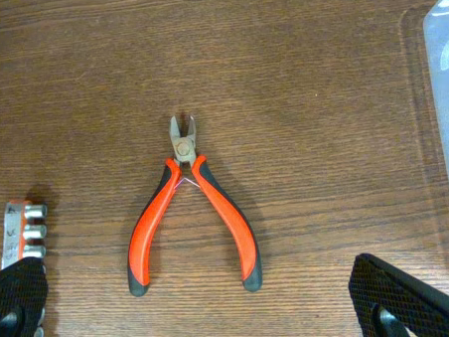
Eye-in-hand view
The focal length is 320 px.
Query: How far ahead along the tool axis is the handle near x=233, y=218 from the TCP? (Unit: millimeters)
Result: 77 mm
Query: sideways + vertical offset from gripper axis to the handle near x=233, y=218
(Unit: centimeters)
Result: right by 1.9 cm, then down by 3.7 cm
